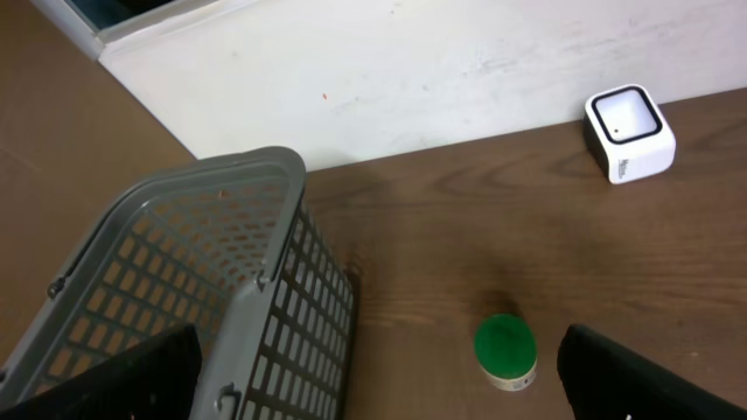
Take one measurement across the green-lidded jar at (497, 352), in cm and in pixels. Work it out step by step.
Real size ~ 6.4 cm
Edge pixels: (475, 352), (536, 352)
Size in pixels = 536 - 475 = 61 px
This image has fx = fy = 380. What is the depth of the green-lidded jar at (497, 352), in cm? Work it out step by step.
Distance from the camera = focal length * real size / size in pixels = 380 * 6.4 / 61 = 39.9 cm
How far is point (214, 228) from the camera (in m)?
0.55
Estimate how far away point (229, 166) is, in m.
0.45
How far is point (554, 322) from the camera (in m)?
0.48
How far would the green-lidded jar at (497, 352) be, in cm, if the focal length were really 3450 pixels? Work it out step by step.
Distance from the camera = focal length * real size / size in pixels = 3450 * 6.4 / 61 = 362.0 cm
